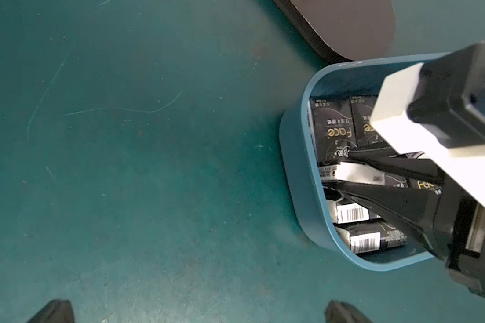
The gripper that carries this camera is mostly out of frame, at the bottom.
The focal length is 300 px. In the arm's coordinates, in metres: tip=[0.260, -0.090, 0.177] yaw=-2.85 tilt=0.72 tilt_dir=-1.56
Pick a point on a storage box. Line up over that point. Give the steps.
Storage box: pixel (293, 152)
Going straight down, the gripper lands at: (156, 261)
Offset right in the image ≈ 0.116 m
Offset up in the image ≈ 0.087 m
Image right, in the arm's axes = (cos(yaw), sin(yaw)) = (cos(-2.85), sin(-2.85)) = (-0.958, -0.287)
Image up, in the arm's axes = (-sin(yaw), cos(yaw)) = (0.287, -0.958)
Move = offset right · image right + offset up · image up = 0.116 · (-0.958, -0.287) + 0.087 · (0.287, -0.958) = (-0.086, -0.117) m
Target = tip + move = (0.260, -0.090) + (-0.086, -0.117) = (0.174, -0.207) m
Length of the move = √((-0.086)² + (-0.117)²) = 0.145 m
Already lined up (within 0.02 m)? 0.145 ≥ 0.02, so no
